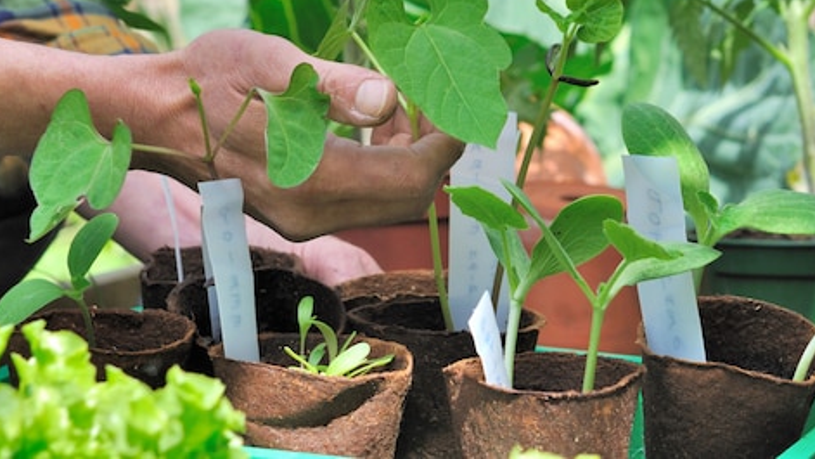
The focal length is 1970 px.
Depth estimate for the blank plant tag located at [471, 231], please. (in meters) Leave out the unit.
0.801
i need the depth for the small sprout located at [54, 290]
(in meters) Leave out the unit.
0.719
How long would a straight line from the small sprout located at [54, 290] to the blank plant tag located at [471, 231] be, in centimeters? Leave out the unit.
17.4
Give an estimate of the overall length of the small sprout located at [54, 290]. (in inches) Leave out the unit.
2.3
